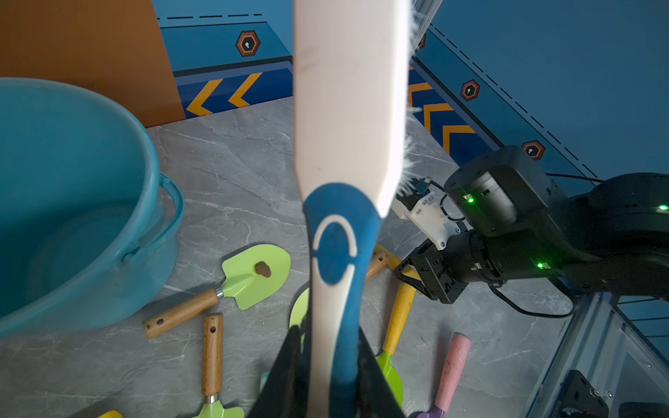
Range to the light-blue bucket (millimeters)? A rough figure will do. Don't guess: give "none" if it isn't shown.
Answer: 301
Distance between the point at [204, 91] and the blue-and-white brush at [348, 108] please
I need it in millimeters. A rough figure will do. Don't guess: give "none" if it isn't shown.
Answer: 495
